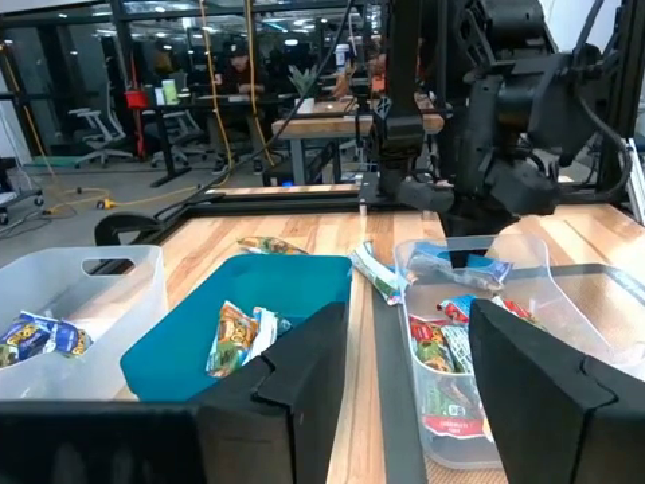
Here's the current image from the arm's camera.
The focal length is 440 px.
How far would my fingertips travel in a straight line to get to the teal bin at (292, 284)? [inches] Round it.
13
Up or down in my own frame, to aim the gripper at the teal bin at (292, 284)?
down
